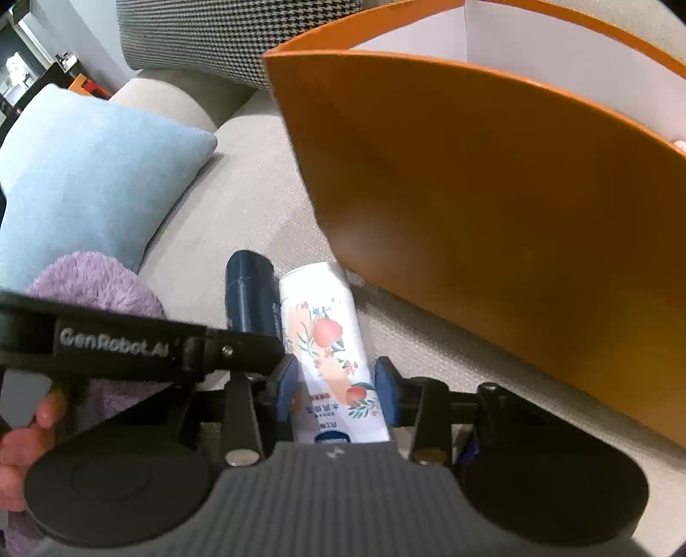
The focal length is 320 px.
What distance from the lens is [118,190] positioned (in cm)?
22.5

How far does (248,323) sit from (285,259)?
0.07m

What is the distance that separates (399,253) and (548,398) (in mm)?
109

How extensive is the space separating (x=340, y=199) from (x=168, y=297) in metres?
0.20

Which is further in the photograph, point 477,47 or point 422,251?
point 477,47

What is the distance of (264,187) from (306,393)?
185mm

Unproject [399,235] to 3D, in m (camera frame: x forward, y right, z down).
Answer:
(0.106, 0.024, -0.021)

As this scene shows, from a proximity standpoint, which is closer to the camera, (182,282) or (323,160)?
(323,160)

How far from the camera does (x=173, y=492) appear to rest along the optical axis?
41mm

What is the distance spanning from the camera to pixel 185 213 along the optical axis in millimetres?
283

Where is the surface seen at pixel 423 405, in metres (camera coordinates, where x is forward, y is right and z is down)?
(0.078, 0.025, 0.031)

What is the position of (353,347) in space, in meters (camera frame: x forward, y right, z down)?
(0.149, 0.010, 0.026)

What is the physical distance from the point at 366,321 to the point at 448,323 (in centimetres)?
4.6

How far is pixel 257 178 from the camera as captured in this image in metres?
0.26

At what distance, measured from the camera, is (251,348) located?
12.1cm

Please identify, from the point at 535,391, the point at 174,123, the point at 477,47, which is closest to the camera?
the point at 535,391

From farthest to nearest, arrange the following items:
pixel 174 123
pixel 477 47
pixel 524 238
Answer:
pixel 174 123, pixel 477 47, pixel 524 238

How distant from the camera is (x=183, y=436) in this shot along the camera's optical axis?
0.06 metres

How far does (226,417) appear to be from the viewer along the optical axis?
7.1cm

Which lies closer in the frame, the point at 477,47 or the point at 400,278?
the point at 400,278

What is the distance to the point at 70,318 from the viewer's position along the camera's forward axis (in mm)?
58

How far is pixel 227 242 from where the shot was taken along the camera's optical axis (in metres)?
0.24

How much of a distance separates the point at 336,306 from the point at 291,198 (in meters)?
0.12
